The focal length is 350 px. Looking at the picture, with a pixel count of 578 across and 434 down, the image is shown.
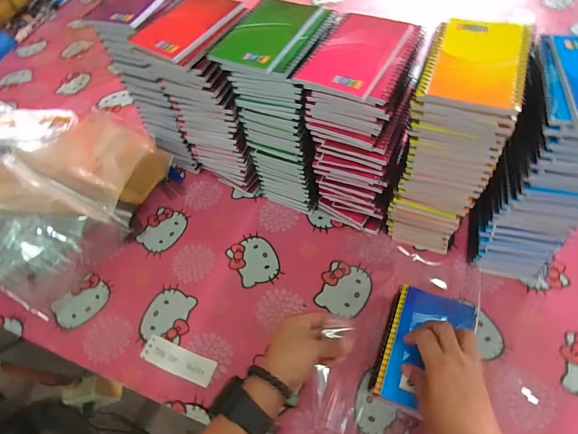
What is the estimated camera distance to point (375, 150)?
0.395m

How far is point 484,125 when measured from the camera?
315 mm

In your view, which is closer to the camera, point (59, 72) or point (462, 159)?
point (462, 159)

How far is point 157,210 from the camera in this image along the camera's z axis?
0.631 metres

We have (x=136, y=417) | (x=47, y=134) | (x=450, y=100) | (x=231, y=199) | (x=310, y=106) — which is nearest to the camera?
(x=450, y=100)

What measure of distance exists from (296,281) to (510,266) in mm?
302

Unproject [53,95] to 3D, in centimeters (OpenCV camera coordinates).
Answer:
(-55.0, -28.8, 86.3)

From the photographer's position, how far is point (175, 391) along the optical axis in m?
0.481

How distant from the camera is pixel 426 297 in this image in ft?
1.405

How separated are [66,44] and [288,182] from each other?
2.693 ft

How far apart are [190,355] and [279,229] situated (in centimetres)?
22.0

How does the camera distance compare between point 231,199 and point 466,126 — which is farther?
point 231,199

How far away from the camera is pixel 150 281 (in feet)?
1.857

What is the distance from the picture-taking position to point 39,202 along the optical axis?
23.94 inches

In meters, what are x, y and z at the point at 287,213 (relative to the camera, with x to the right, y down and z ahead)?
(0.000, -0.007, 0.596)

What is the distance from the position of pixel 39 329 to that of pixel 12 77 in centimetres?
71.8

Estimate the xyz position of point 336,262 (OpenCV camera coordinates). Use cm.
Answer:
(7.4, 6.8, 53.8)

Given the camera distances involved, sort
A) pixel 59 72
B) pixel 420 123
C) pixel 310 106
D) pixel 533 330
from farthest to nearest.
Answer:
pixel 59 72 > pixel 533 330 > pixel 310 106 > pixel 420 123

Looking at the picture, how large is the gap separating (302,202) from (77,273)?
14.35 inches

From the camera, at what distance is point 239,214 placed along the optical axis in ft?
1.995

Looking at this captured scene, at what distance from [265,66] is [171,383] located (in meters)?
0.415

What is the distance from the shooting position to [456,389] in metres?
0.318

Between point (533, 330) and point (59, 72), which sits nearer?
point (533, 330)
